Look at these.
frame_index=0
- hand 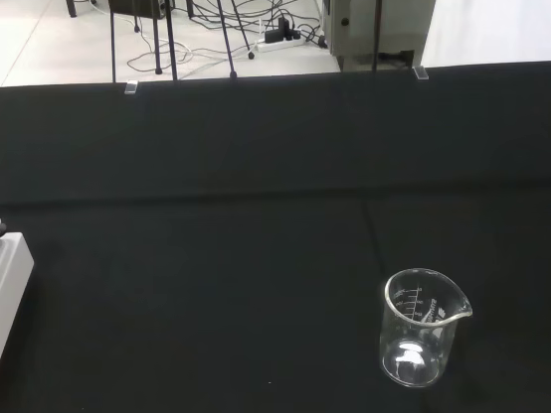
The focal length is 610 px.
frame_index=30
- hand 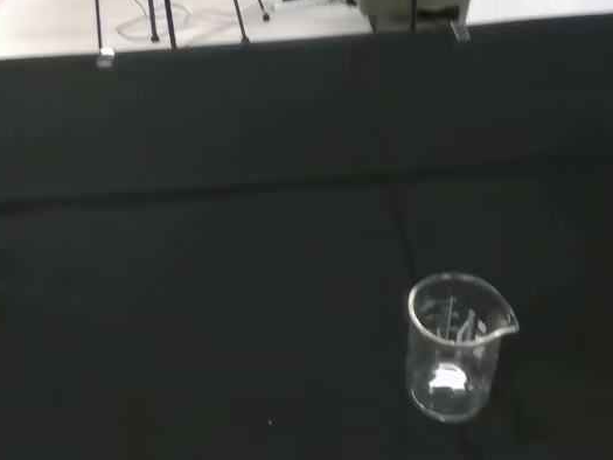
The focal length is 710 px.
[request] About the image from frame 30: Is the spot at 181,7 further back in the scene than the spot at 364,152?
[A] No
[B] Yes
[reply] [B] Yes
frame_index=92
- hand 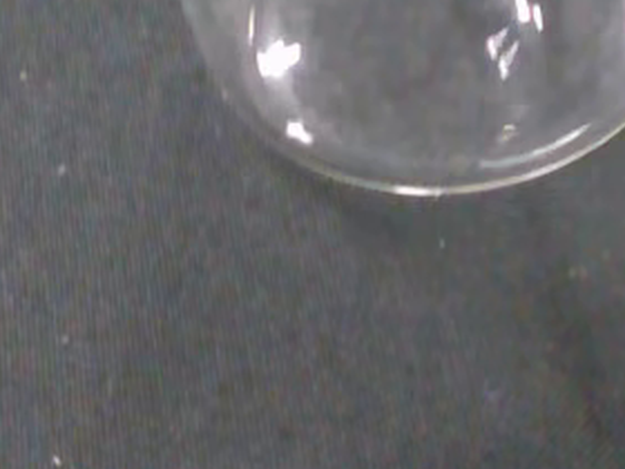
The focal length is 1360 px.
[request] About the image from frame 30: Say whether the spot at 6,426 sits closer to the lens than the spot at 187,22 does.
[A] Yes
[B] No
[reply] [A] Yes
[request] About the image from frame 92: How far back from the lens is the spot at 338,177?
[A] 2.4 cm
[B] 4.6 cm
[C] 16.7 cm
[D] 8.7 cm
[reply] [C] 16.7 cm
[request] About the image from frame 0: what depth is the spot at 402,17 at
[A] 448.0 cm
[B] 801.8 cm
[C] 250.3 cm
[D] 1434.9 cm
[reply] [C] 250.3 cm
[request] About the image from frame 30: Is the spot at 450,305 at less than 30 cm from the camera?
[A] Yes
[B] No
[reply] [B] No
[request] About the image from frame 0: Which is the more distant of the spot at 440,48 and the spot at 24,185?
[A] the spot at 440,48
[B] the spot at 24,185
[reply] [A] the spot at 440,48
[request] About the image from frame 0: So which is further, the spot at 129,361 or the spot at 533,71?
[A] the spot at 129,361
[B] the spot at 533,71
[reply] [B] the spot at 533,71
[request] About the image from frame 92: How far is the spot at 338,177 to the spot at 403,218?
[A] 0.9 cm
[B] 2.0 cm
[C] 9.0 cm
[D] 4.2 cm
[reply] [A] 0.9 cm
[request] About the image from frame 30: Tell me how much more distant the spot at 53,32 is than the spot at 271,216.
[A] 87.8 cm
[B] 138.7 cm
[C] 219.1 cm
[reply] [C] 219.1 cm
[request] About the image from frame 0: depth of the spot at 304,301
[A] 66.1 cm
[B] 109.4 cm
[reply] [A] 66.1 cm
